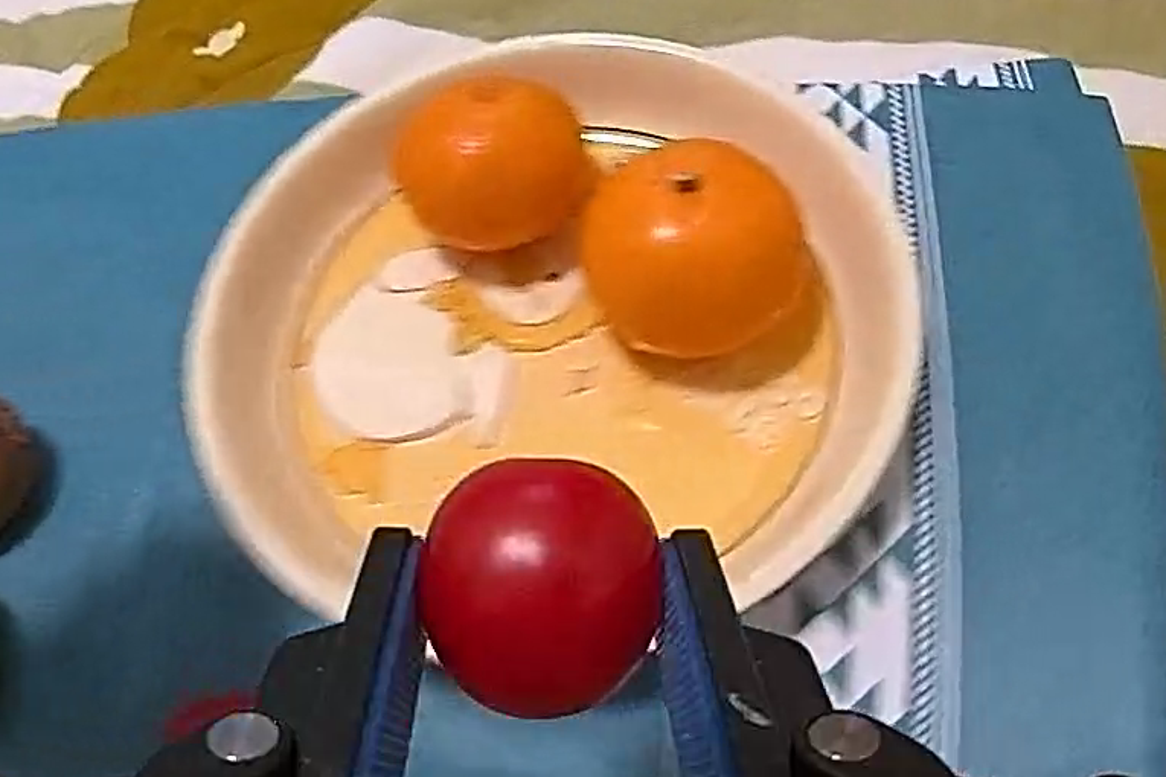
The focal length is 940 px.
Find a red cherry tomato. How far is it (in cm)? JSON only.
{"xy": [543, 576], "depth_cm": 10.5}
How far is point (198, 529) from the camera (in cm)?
26.2
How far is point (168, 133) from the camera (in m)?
0.362
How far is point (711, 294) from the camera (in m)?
0.226
